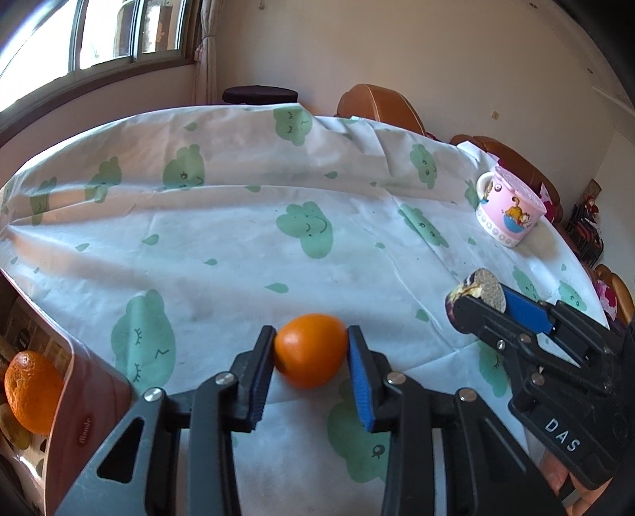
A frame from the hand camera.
Is pixel 164,378 nearer to the camera than pixel 487,393, or the other way round? Reply in plain English.
Answer:
Of pixel 487,393 and pixel 164,378, the lower depth value goes to pixel 164,378.
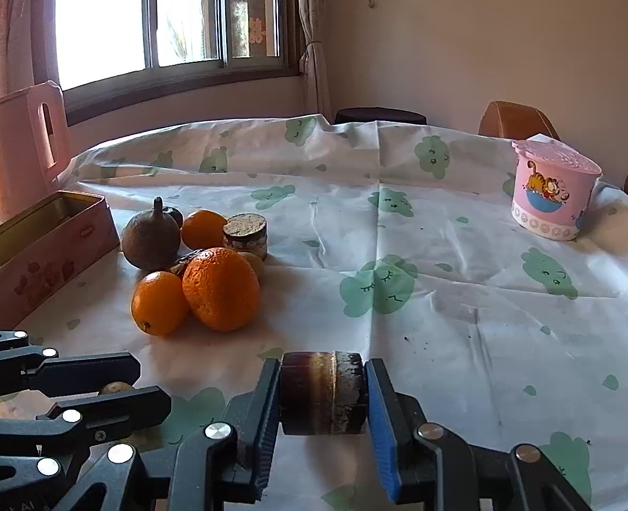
Is pixel 281,282 nearer to the camera than pixel 282,444, or the other way round? Reply in plain English.
Answer:
Of pixel 282,444 and pixel 281,282, the lower depth value goes to pixel 282,444.
